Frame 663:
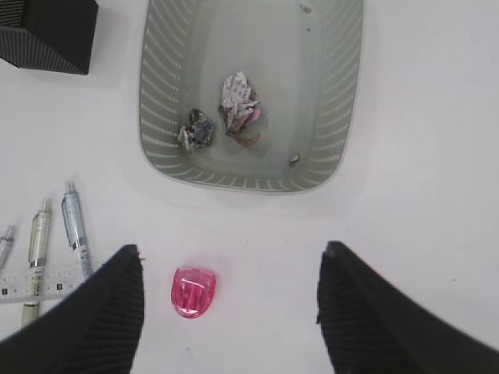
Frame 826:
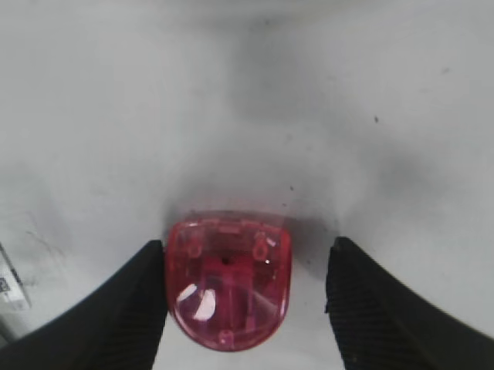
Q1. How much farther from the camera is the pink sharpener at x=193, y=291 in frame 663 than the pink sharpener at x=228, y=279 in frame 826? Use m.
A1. 0.248

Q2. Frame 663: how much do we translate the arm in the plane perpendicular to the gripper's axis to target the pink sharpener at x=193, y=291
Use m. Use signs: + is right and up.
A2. [-0.028, -0.171]

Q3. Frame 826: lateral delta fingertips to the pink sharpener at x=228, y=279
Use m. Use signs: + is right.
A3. -0.005

